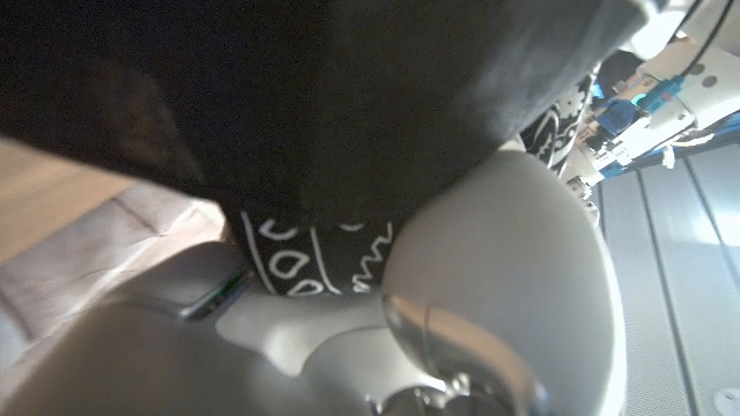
Q1. How far away does the spot at (665, 388) sit from the point where this was shot? No need to be exact.
A1. 103 centimeters

Q2. What distance separates the spot at (638, 339) from the camera? No need to be exact.
A2. 115 centimeters

Q3. Of the spot at (168, 249) and the spot at (657, 117), which has the smaller depth?
A3. the spot at (657, 117)

Q4. What's the z-distance of the spot at (642, 356) from the camera? No need to be exact.
A4. 111 centimeters

Q5. How far back from the lens is the spot at (664, 334)? No need to be exact.
A5. 112 centimeters

Q6. How far is the spot at (174, 217) from me, looking through this camera? No need to be exact.
A6. 49 centimeters

